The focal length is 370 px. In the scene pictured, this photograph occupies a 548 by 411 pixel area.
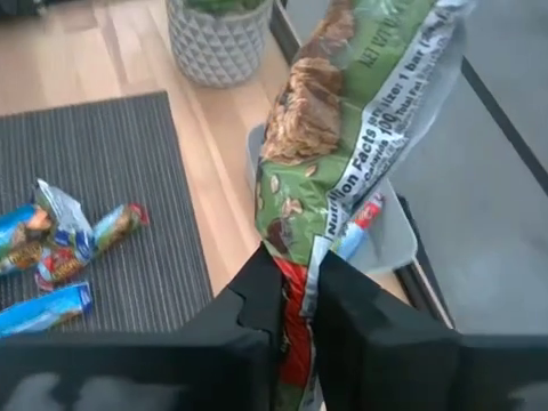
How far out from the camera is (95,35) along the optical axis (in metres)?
0.514

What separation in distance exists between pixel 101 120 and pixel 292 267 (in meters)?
0.469

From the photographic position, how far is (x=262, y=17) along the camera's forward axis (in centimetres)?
42.8

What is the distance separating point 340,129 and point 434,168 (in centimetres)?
166.1

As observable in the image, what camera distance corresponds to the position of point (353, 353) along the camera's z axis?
6.7 cm

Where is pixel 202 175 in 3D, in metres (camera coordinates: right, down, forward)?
(-0.093, -0.039, 0.474)

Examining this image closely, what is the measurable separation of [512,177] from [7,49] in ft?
6.004

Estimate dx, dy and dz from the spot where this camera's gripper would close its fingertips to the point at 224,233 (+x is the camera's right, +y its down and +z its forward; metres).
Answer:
(-0.066, 0.016, 0.344)

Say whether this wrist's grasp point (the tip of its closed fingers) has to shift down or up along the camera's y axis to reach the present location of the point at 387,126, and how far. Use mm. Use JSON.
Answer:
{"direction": "up", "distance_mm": 37}

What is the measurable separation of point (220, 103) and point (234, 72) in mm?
47

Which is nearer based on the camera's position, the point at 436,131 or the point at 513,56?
the point at 436,131

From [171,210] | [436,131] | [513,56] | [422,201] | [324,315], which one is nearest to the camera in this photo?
[324,315]

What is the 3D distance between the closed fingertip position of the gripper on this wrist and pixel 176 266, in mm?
347

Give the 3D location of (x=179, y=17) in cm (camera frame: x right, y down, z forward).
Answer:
(-10.9, -21.8, 42.1)

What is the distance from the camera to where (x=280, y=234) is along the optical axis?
0.087m

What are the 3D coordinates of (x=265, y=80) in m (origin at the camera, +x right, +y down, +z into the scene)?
(-0.013, -0.182, 0.539)

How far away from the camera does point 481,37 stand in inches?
75.81

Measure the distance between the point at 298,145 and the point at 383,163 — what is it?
0.021m

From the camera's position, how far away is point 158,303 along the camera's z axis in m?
0.413

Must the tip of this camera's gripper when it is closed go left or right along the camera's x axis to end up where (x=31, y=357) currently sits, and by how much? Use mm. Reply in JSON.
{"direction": "left", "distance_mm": 27}

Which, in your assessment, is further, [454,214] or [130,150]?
[454,214]

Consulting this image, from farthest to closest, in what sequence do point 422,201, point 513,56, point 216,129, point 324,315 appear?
point 513,56 > point 422,201 > point 216,129 > point 324,315

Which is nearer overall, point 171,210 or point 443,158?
point 171,210

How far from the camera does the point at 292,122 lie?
0.293 feet

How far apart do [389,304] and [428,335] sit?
0.011m

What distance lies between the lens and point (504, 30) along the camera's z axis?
196.6 cm

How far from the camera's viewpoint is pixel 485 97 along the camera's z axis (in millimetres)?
1792
